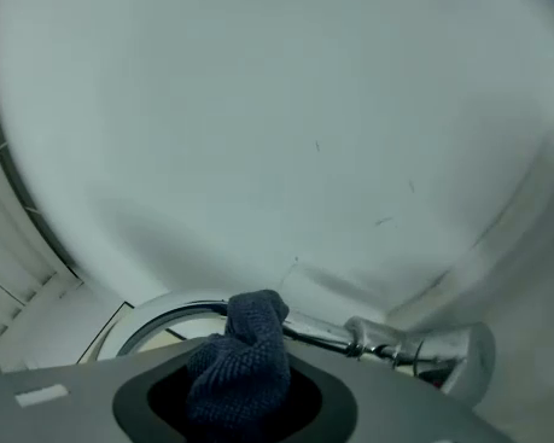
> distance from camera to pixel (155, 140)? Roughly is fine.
That's 145 mm.
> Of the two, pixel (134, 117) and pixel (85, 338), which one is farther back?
I'd go with pixel (85, 338).
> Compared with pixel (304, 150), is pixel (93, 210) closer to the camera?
No
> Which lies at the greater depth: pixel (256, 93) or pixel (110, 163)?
I'd go with pixel (110, 163).
